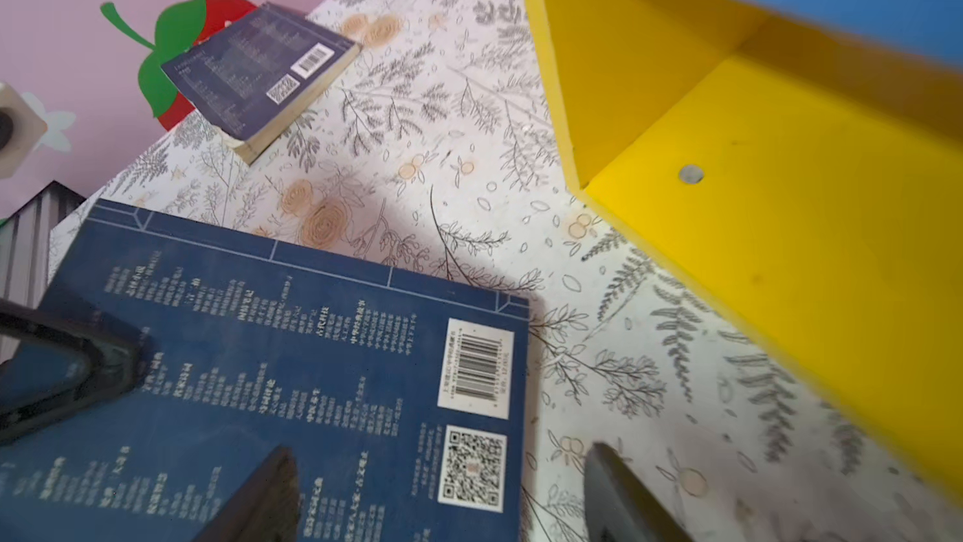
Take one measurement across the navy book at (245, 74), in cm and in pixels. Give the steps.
True span ≈ 13.0 cm
Edge pixels: (204, 116), (303, 18)
Span in pixels = √((303 - 204)² + (116 - 18)²) = 139 px
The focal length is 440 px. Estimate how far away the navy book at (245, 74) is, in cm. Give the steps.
Distance from the camera = focal length × true span / span in pixels = 440 × 13.0 / 139 = 41.2 cm
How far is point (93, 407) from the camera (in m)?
0.147
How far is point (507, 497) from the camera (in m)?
0.166
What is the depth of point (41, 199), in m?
0.467
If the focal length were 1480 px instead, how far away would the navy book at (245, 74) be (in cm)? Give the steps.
Distance from the camera = focal length × true span / span in pixels = 1480 × 13.0 / 139 = 138.4 cm
